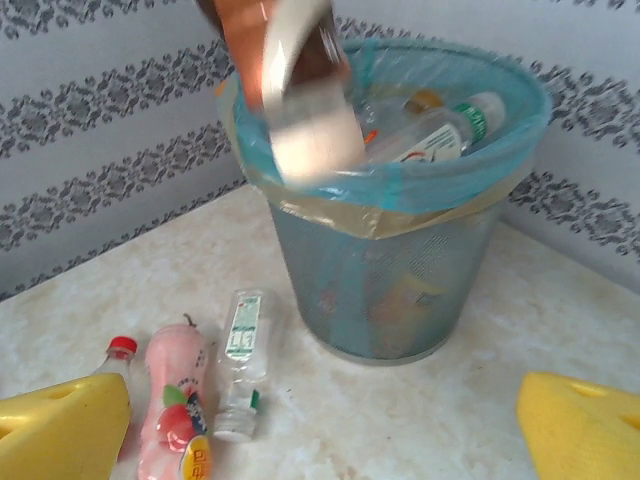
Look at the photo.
### For alignment with the white cap seen at (490, 102), how should the TCP move across and up or down in its own frame?
Just 15.9 cm right and 3.3 cm up.

### For alignment with the pink bottle seen at (174, 450), how should the TCP move across and up or down in its own frame?
Just 12.8 cm left and 24.0 cm down.

### The brown bottle seen at (321, 45) within 4 cm of the fingers' ends? Write 1 for yes and 0 for no.
0

